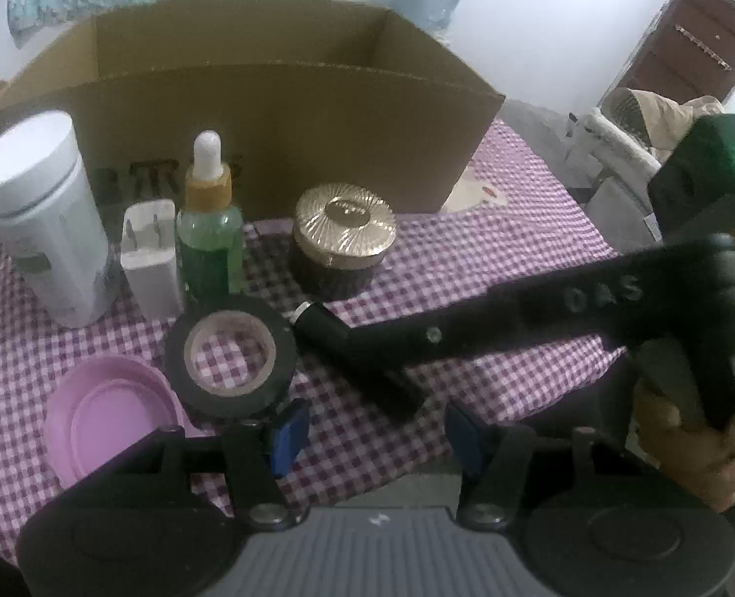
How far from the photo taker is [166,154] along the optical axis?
0.165 metres

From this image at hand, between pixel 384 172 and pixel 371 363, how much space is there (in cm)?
13.2

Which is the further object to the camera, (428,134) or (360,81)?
(428,134)

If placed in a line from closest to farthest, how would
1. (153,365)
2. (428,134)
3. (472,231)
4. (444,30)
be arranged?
(153,365) < (428,134) < (472,231) < (444,30)

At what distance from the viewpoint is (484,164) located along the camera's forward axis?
14.35 inches

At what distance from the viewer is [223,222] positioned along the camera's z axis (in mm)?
154

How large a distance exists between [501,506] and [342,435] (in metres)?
0.123

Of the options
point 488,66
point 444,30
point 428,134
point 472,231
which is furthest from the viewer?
point 488,66

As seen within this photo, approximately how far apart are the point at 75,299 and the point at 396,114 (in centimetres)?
20.0

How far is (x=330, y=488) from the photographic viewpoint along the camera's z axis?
0.155 meters

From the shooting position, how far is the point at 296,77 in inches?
6.04

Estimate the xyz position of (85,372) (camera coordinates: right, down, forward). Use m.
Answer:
(-0.133, 0.033, 0.133)

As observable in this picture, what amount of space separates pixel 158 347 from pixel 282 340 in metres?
0.068

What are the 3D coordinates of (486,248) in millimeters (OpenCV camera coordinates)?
(95, -40, 282)

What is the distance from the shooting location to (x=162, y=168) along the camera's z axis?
0.170 meters

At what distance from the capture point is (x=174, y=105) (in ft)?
0.466

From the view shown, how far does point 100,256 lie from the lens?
0.148m

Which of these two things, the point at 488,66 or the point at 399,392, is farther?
the point at 488,66

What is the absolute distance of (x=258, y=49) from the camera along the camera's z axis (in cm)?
29.8

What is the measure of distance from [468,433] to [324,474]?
0.277 feet

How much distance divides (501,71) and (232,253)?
2.170 meters

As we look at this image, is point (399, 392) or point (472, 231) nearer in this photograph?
point (399, 392)

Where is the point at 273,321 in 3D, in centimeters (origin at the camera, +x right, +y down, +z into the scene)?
(-4.8, 1.2, 18.2)
